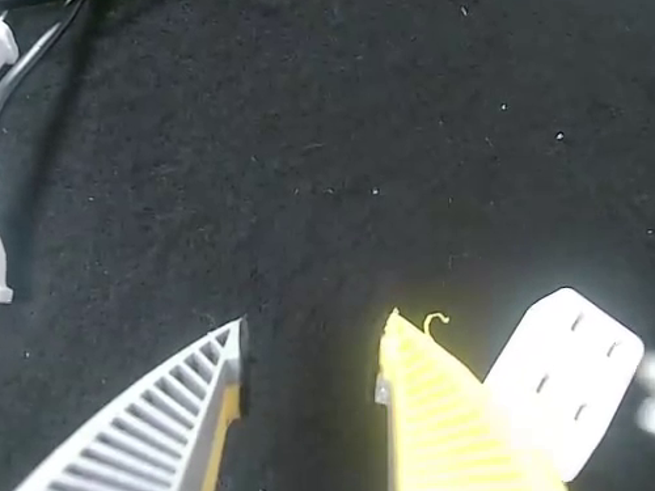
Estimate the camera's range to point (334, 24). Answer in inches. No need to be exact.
9 inches
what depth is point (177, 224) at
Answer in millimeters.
180 millimeters
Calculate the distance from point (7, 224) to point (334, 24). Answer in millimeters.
133 millimeters
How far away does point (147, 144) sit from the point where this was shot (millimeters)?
190 millimeters
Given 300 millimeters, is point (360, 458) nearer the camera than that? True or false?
true
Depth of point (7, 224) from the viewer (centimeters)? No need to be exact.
17 centimeters
